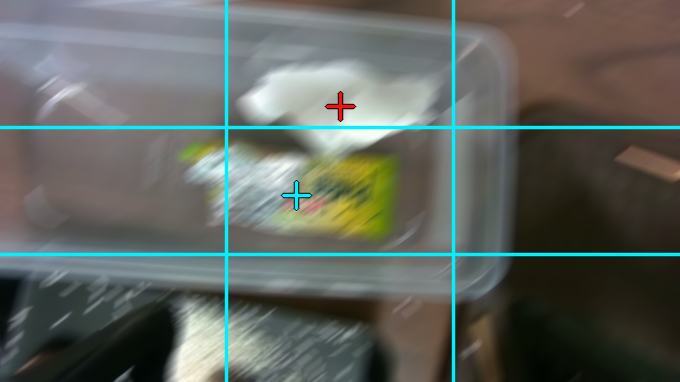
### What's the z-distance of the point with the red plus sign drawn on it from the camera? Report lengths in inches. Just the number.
8.1

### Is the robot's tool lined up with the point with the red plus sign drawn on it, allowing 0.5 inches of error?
no

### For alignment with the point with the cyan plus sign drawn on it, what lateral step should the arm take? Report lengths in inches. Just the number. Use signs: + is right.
-1.2

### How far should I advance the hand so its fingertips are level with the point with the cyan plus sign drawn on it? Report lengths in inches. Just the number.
5.6

